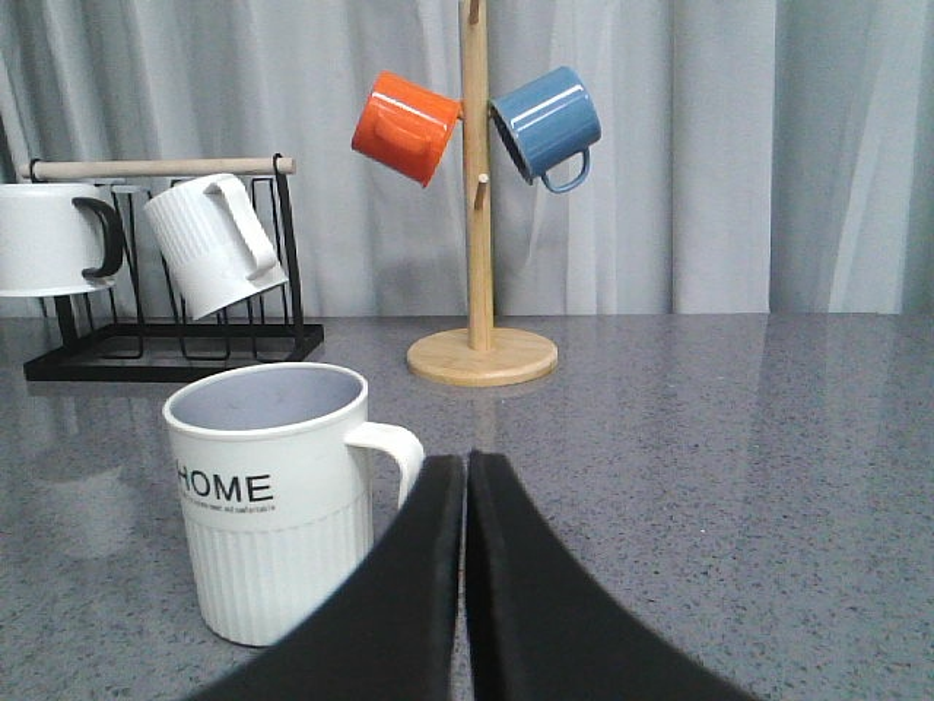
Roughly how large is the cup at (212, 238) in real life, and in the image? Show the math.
Real size ≈ 9.5 cm
Edges: (187, 182), (239, 299)
Size in the image = √((239 − 187)² + (299 − 182)²) = 128 px
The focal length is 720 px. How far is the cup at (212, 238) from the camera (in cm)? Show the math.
Distance from the camera = focal length × real size / size in the image = 720 × 9.5 / 128 = 53.4 cm
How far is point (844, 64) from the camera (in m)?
0.657
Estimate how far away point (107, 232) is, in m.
0.589
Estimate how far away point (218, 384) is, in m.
0.327
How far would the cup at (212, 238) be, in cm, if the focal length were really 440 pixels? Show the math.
Distance from the camera = focal length × real size / size in the image = 440 × 9.5 / 128 = 32.7 cm
